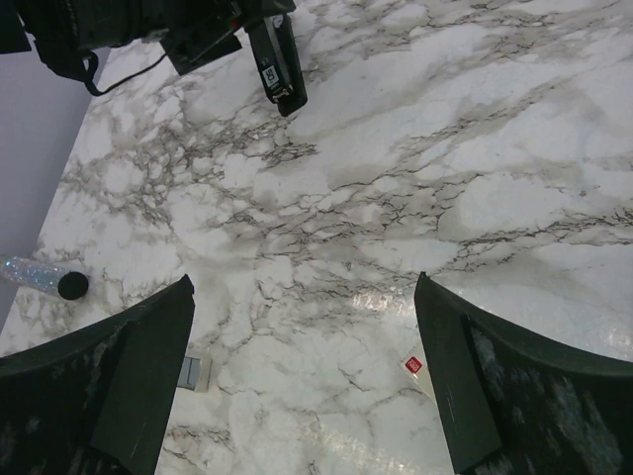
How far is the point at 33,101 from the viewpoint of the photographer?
0.660m

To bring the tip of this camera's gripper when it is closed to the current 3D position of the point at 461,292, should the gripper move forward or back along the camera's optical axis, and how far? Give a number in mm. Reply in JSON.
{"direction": "forward", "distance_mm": 109}

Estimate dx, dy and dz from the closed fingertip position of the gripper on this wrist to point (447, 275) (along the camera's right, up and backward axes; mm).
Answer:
(94, -5, -117)

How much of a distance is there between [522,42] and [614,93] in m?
0.078

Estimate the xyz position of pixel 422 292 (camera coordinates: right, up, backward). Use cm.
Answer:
(3.7, -1.9, -14.0)

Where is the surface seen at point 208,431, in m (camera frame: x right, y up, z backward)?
(-0.098, -0.169, -0.339)

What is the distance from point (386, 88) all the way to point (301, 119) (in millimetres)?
91

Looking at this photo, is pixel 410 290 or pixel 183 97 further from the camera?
pixel 183 97

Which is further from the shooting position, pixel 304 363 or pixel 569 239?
pixel 304 363

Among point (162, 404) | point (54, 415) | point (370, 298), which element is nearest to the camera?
point (54, 415)

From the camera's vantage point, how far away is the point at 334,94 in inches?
14.77

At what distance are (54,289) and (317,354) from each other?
1.266 feet

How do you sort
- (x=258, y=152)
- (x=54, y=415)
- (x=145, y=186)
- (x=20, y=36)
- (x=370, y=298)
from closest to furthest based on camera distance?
(x=54, y=415), (x=20, y=36), (x=370, y=298), (x=258, y=152), (x=145, y=186)

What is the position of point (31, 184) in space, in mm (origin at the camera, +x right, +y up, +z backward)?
(-499, 95, -665)

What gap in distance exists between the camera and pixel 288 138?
0.392m

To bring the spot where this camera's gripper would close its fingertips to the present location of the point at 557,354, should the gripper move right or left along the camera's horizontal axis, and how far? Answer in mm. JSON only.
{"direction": "right", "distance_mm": 54}

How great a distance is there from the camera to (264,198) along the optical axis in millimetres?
385

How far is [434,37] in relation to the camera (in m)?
0.331

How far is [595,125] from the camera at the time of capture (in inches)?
9.59

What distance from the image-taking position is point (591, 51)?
0.258 meters

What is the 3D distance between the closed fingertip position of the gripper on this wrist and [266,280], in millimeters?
209

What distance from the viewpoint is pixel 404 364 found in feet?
0.815

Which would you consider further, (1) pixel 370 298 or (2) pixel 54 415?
(1) pixel 370 298

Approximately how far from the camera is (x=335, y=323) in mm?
302

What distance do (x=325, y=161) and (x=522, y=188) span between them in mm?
167

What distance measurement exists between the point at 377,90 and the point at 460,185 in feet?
0.415

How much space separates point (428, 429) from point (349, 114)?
0.265m
